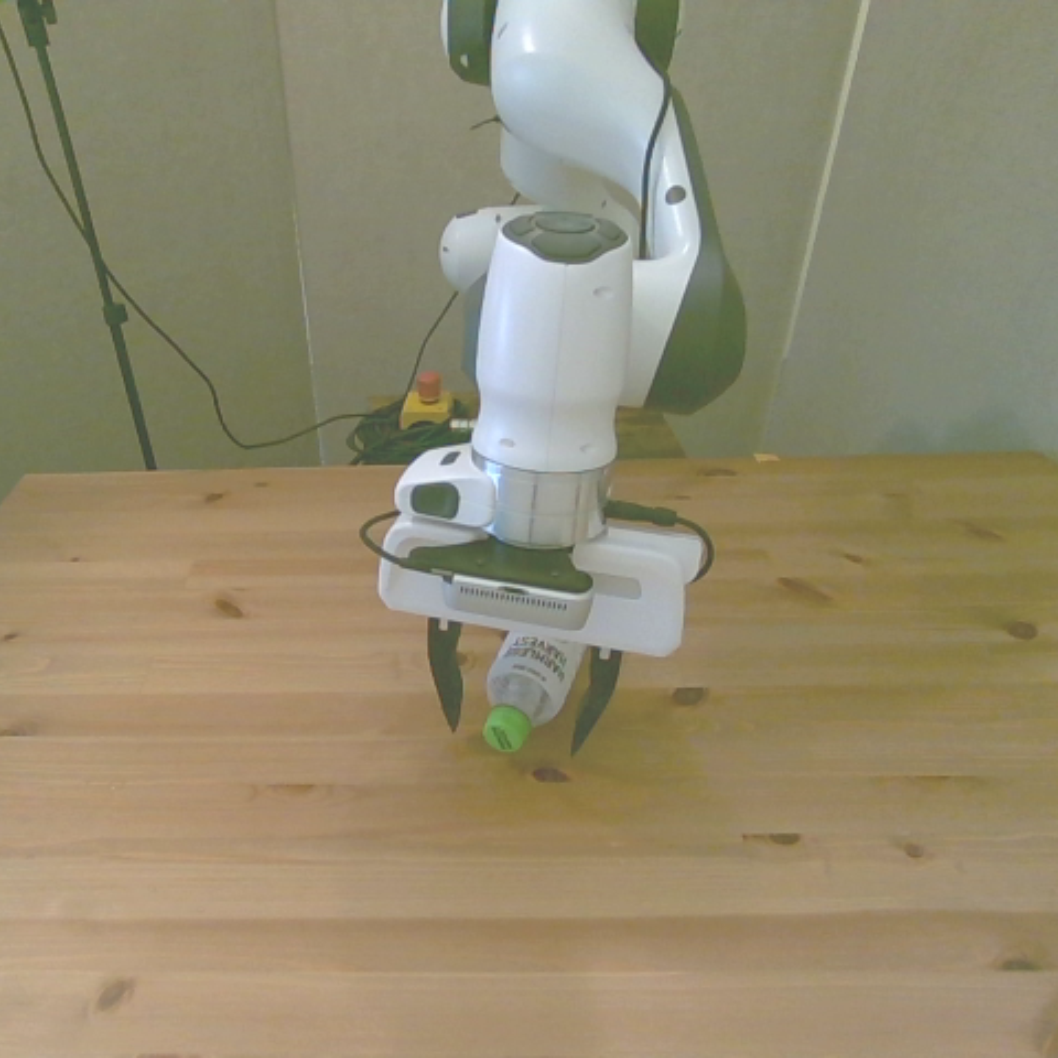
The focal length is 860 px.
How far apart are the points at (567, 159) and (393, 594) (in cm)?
36.0
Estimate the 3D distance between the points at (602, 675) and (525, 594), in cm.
7.7
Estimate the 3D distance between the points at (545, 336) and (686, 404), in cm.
14.7
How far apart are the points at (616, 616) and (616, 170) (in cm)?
33.7
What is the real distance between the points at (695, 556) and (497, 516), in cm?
12.4
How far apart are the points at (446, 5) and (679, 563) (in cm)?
56.7
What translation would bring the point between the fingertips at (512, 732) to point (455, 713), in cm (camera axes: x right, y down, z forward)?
-4.1, -1.5, -0.5
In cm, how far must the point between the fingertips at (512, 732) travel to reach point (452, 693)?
5.4
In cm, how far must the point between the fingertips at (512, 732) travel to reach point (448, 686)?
6.0
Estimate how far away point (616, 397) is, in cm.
48.4
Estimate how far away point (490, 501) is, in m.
0.505
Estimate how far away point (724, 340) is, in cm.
52.5
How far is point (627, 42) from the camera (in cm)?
61.0
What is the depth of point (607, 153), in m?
0.630
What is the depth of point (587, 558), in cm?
52.5
